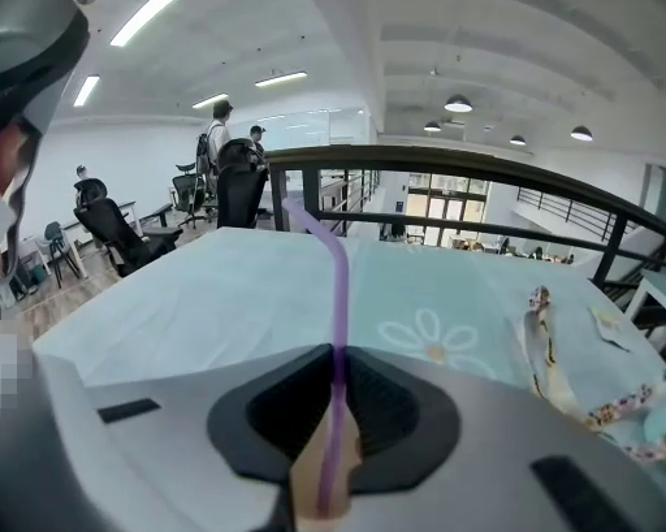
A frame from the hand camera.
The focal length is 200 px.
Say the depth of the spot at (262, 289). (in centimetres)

35.0

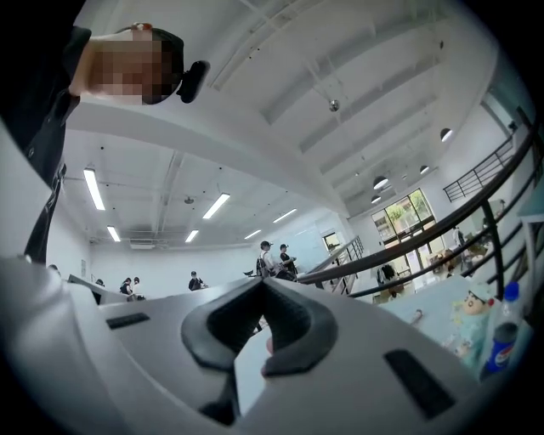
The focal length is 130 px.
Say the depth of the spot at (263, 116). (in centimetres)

211.8

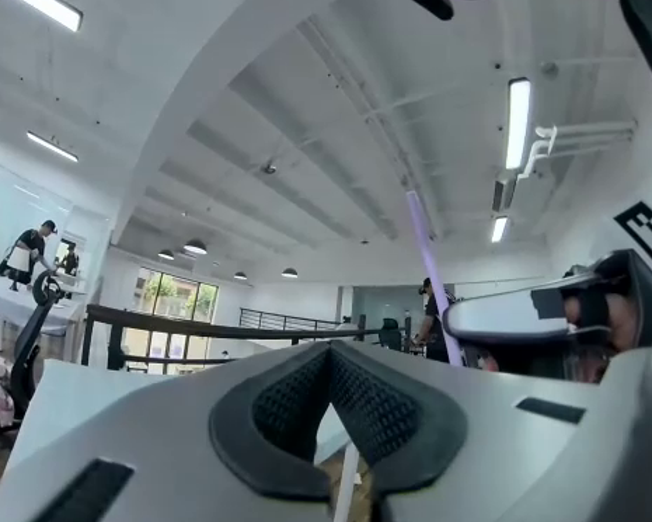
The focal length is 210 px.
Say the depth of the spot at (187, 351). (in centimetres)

697.4

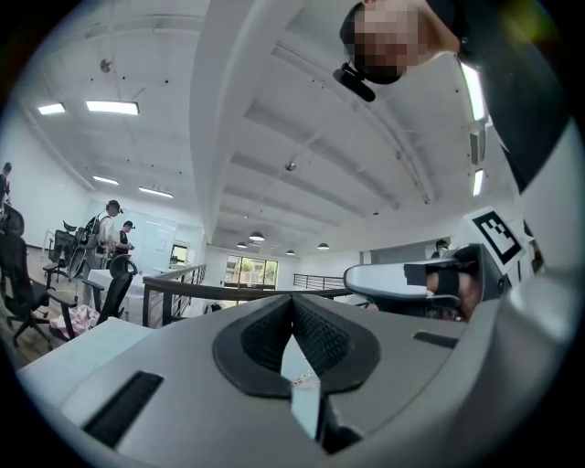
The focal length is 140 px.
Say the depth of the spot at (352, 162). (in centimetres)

287.5

